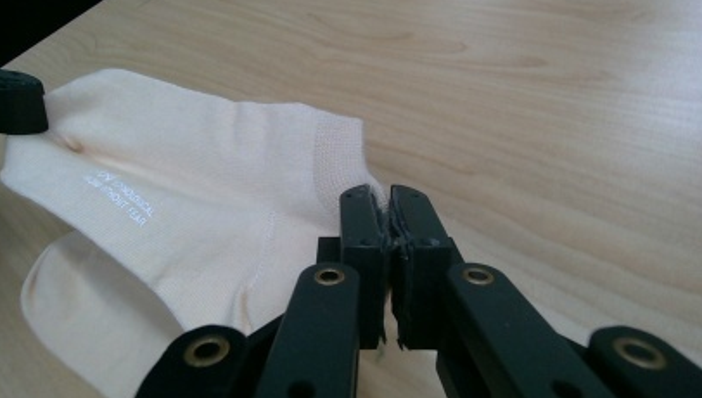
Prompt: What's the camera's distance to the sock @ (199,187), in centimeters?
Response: 13 cm

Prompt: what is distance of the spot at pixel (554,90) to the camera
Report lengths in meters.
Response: 0.21 m

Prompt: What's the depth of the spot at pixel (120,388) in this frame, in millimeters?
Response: 166 mm

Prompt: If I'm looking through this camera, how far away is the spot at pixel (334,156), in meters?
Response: 0.12 m

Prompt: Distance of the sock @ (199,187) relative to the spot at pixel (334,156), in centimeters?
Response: 5 cm

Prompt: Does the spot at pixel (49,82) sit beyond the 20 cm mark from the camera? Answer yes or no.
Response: yes

